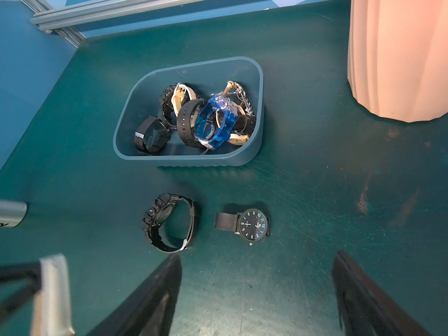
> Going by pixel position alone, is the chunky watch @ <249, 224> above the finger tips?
yes
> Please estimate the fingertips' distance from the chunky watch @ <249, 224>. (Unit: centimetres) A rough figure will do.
16 centimetres
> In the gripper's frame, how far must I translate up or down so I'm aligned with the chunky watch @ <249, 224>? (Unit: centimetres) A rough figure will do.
10 centimetres down
